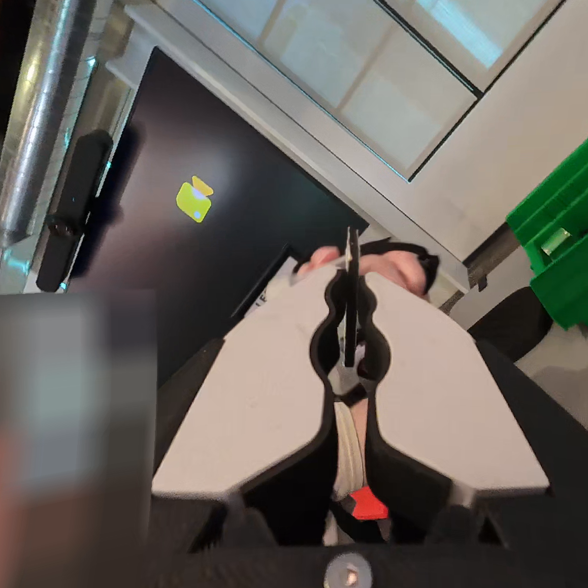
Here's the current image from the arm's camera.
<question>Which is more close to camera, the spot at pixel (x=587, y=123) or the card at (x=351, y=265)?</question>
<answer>The card at (x=351, y=265)</answer>
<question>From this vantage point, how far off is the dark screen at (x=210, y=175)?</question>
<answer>About 5.4 feet</answer>
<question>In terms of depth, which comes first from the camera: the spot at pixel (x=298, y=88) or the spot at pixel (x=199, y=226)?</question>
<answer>The spot at pixel (x=199, y=226)</answer>
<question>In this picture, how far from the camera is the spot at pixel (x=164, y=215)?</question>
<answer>About 6.0 feet</answer>
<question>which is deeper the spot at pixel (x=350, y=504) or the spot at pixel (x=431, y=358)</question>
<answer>The spot at pixel (x=350, y=504)</answer>
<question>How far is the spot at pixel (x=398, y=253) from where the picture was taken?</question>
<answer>About 0.9 feet</answer>
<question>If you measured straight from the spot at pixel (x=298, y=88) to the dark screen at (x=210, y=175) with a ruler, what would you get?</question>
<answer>About 5.1 feet</answer>
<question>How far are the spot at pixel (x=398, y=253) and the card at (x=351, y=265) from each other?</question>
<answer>About 0.5 feet</answer>
